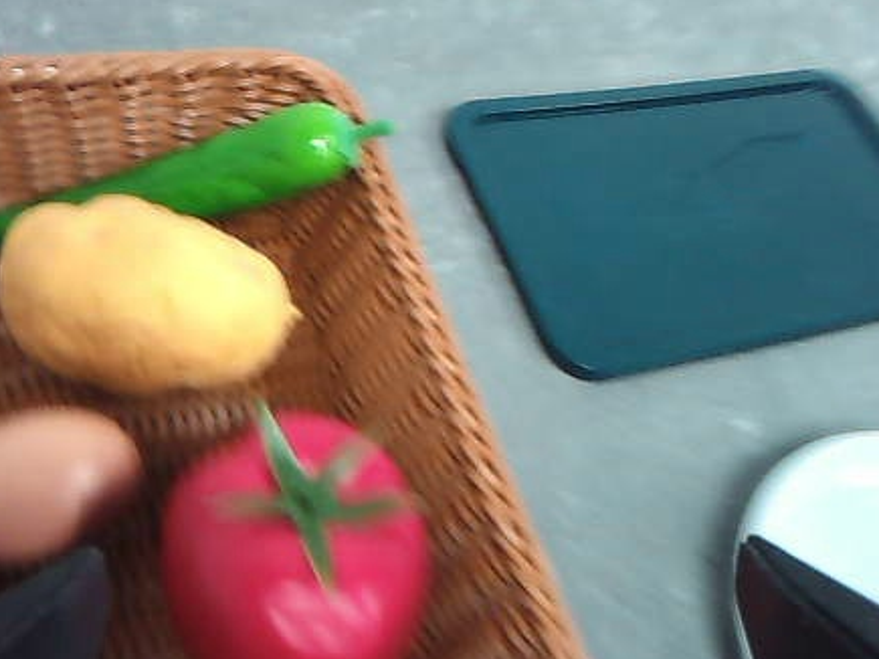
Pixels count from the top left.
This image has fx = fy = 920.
Q: Within 4 cm, is the end effector aimed at the green pepper located at (209,172)?
A: No
Q: Within 5 cm, is the end effector aimed at the yellow-orange fruit located at (138,296)?
A: No
Q: Within 3 cm, is the end effector aimed at the tomato located at (296,558)?
A: No
Q: Within 2 cm, is the end effector aimed at the basket located at (451,409)?
A: No
Q: Along the approach axis only, how far from the fingertips to the tomato located at (296,558) in cm? Roughly is fine. Use a full sentence.
A: In the pointing direction, the distance still to close between the jaws and the tomato located at (296,558) is 10 cm.
Q: how much further forward from the fingertips to the basket located at (451,409)
Answer in cm. Roughly is fine. Use a full sentence.
A: The along-axis distance from the fingertips to the basket located at (451,409) works out to 17 cm.
Q: Looking at this photo, what's the depth of the yellow-orange fruit located at (138,296) in cm? Roughly is fine. Use a full sentence.
A: Looking through the camera, the yellow-orange fruit located at (138,296) is about 29 cm away.
